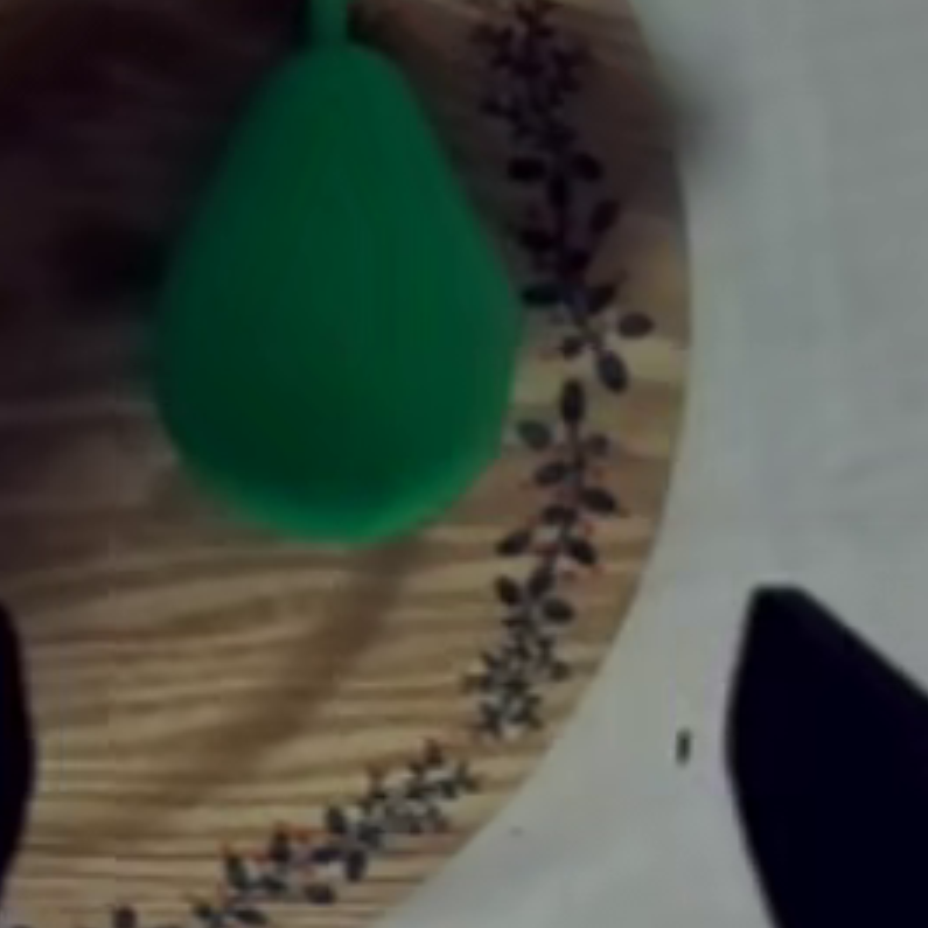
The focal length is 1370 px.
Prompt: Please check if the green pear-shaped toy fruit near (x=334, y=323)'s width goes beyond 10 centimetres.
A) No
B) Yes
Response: A

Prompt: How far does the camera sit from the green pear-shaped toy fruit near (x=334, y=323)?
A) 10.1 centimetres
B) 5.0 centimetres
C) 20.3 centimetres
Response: C

